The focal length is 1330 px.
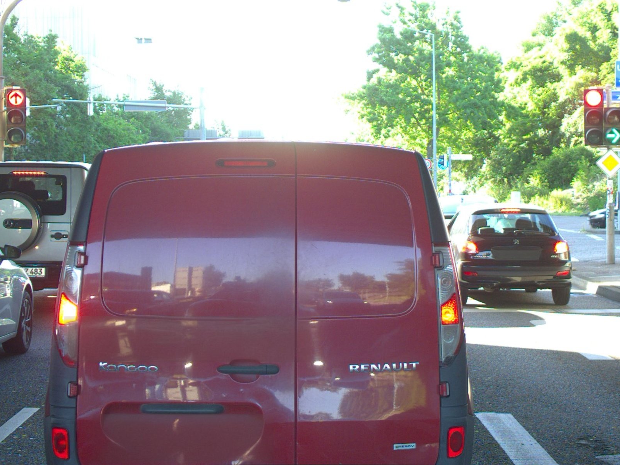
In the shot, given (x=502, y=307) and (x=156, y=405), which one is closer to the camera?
(x=156, y=405)

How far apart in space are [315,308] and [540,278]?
1321 cm

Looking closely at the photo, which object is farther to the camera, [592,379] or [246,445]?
[592,379]

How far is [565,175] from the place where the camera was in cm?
7850

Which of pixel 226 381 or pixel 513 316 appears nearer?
pixel 226 381

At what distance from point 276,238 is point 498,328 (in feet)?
35.4

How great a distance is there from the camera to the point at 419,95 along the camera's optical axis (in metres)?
72.8

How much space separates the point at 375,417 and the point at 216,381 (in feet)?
2.05

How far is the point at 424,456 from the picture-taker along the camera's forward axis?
5.12 meters

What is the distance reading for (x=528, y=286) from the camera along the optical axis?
18.0 m

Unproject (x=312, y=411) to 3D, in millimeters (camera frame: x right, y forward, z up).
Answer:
(12, 5053, -677)

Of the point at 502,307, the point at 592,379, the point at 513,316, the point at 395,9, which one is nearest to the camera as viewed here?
the point at 592,379

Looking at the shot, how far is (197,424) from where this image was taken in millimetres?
5071

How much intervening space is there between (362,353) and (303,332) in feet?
0.79

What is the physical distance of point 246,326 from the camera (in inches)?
199

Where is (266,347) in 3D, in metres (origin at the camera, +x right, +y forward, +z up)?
(-0.17, 5.07, -0.43)

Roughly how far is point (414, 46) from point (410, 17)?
10.9ft

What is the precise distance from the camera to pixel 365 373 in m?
5.09

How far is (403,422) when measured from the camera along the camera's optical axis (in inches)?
201

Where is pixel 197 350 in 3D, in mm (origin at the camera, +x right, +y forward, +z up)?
(-431, 5082, -448)

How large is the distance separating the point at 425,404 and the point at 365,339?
13.5 inches

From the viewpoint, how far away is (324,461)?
508 centimetres

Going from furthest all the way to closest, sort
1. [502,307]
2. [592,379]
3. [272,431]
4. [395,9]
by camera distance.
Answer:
[395,9] → [502,307] → [592,379] → [272,431]
